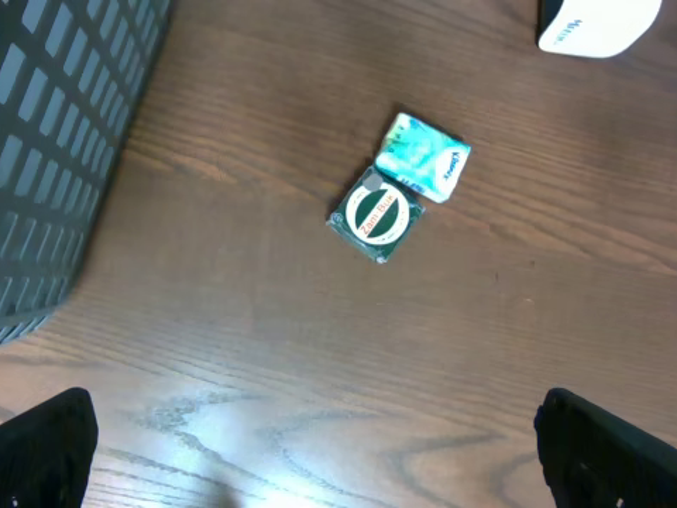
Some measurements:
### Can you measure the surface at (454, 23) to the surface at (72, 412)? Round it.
My estimate is 48 centimeters.

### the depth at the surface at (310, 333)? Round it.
It's 41 centimeters away.

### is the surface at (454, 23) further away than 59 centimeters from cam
no

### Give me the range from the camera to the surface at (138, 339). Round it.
Roughly 39 centimeters from the viewpoint.

